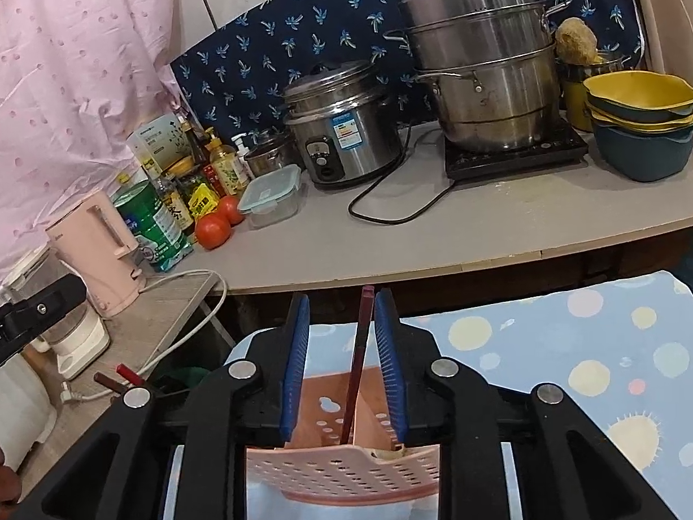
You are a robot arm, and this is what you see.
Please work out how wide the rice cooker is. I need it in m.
0.238 m.
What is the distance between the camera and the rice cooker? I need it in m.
0.724 m.
